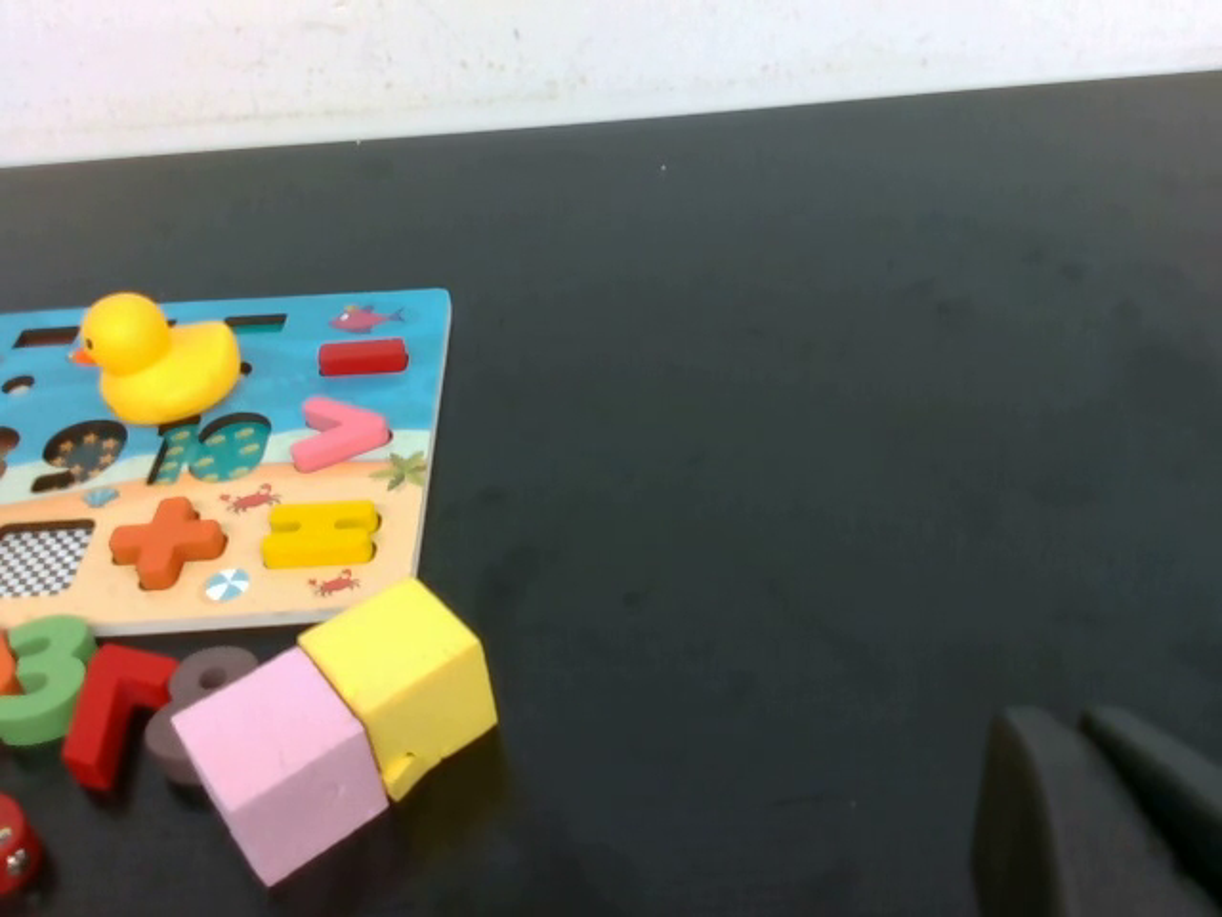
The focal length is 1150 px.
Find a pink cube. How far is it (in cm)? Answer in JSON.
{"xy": [287, 763], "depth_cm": 27.2}
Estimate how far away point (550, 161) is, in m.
0.553
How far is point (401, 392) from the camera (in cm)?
42.1
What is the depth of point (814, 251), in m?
0.484
